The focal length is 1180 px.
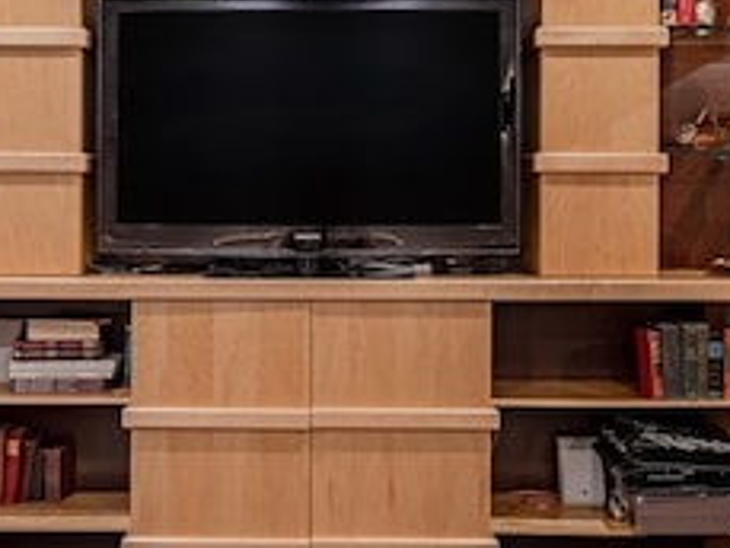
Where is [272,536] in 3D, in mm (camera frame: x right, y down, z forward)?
(-251, 698, 3221)

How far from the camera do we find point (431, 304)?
320cm

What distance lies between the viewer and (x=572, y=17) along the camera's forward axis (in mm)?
3267

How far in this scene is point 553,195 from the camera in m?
3.30

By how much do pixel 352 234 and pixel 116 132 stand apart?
0.73 meters

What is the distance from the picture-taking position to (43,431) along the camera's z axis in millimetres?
3590

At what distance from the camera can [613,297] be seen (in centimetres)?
322

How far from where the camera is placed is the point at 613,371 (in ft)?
12.0

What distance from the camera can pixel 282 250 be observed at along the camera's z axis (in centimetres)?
332

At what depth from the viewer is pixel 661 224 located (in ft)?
11.9

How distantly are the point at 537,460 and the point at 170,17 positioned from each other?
172 cm

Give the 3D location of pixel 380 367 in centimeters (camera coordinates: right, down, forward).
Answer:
(4, 25, 320)

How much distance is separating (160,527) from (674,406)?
56.1 inches

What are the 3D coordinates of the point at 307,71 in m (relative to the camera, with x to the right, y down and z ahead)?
(-0.16, -0.57, 3.29)

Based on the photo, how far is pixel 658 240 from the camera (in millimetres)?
3376
